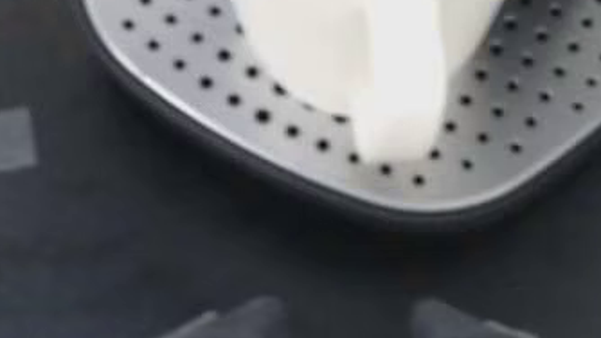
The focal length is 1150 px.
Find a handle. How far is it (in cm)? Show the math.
Pixel: (400, 103)
Endpoints: (371, 72), (446, 82)
Span in pixels = sqrt((446 - 371)^2 + (82 - 72)^2) = 76 px
Actual span ≈ 1.5 cm
Distance = focal length * actual span / span in pixels = 1150 * 1.5 / 76 = 22.7 cm
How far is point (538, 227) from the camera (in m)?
0.341
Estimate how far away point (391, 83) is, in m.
0.231
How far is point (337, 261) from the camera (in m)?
0.336
